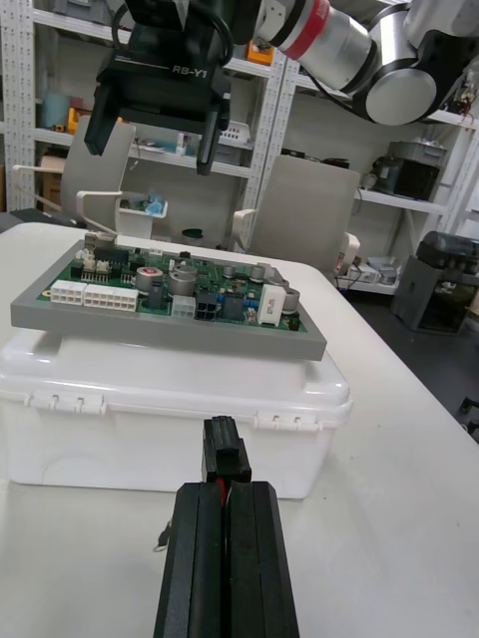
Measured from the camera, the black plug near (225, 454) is 11.2 centimetres away.
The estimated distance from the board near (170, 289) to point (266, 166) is 238.2 centimetres.
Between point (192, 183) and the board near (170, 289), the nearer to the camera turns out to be the board near (170, 289).
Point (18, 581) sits 21.9 centimetres from the camera.
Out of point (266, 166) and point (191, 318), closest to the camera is point (191, 318).
